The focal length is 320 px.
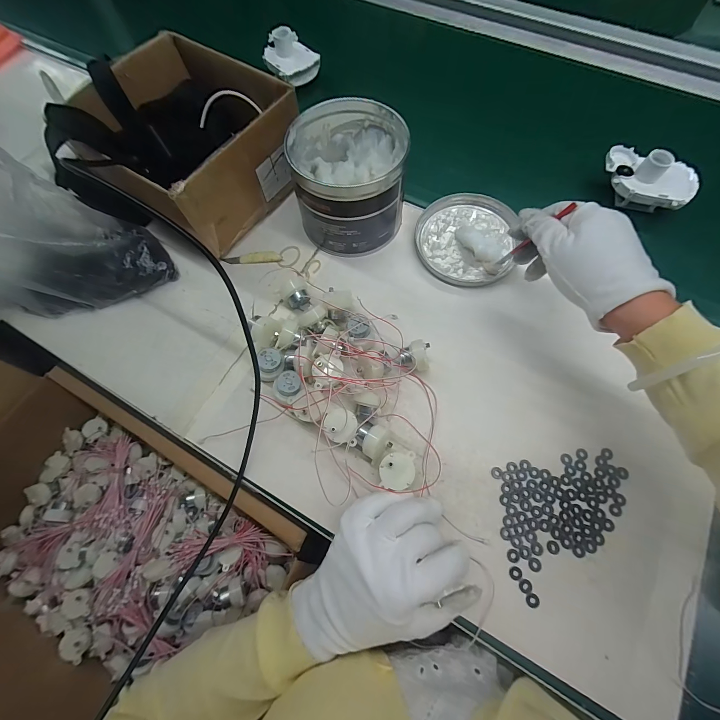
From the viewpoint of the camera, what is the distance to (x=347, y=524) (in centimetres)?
26.5

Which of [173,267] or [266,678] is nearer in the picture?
[266,678]

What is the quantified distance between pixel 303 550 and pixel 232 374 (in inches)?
8.15

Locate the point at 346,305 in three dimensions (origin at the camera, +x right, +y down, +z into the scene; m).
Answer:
(-0.014, -0.059, 0.344)

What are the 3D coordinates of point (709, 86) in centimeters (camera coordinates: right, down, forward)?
(52.3, -40.8, 47.5)

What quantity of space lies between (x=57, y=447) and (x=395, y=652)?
556 millimetres

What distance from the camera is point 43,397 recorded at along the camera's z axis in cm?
44.2

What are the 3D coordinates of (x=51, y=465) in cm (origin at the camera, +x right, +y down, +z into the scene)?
(-47.4, 16.2, 48.8)

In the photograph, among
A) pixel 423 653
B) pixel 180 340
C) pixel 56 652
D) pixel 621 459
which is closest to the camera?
pixel 423 653

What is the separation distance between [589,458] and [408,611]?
0.715 feet

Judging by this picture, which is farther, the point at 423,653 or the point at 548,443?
the point at 548,443

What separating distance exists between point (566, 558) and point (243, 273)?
44.4 centimetres

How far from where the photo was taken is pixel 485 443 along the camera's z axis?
31.4cm

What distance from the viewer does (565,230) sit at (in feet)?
0.853

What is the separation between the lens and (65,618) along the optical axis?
414 millimetres

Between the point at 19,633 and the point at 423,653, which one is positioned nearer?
the point at 423,653

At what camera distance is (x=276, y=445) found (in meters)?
0.322

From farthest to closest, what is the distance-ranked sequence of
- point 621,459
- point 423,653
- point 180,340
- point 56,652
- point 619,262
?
point 56,652 > point 180,340 > point 621,459 > point 423,653 > point 619,262

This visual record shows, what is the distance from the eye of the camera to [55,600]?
42.2cm

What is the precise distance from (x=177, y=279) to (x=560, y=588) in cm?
50.8

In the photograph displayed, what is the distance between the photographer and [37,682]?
0.374 metres

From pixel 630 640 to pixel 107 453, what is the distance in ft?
2.125

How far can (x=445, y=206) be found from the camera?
1.356ft
